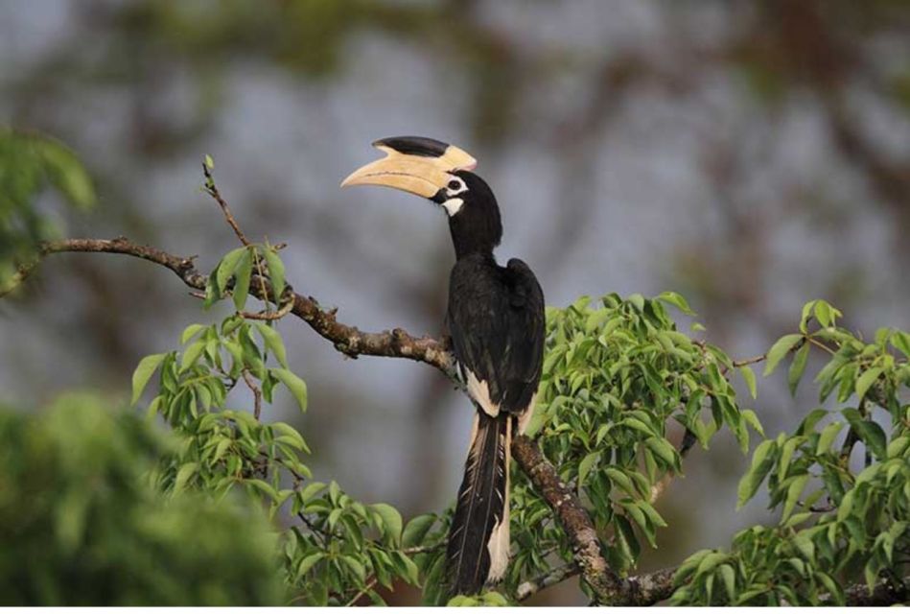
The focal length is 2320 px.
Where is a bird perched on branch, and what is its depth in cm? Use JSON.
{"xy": [476, 340], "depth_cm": 310.9}
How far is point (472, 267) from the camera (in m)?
3.272
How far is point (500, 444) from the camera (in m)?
2.956
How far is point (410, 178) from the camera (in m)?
3.470
